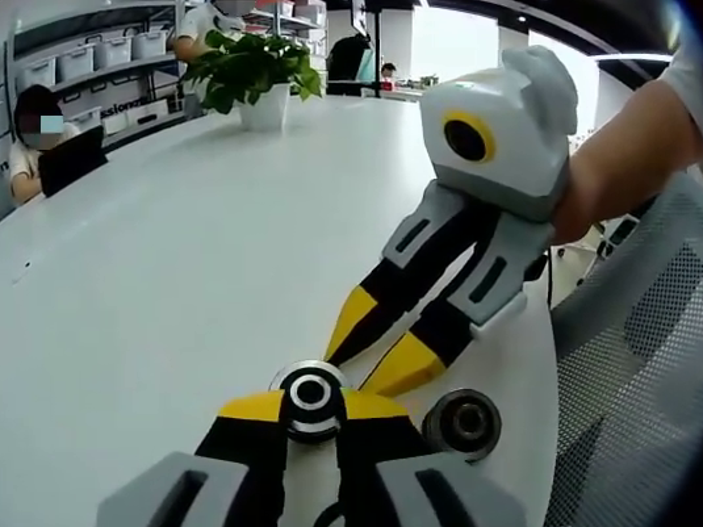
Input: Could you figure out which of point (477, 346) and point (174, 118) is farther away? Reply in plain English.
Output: Point (174, 118) is further away.
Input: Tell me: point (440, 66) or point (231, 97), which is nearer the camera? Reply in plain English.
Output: That's point (231, 97).
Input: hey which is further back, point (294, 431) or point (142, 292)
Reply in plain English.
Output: The farther one is point (142, 292).
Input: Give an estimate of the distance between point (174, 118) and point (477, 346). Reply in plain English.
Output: About 103.7 in, straight-line.
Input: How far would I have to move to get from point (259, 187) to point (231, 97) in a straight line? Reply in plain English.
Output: I get 16.4 in.
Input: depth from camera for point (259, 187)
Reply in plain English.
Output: That's 13.9 in.
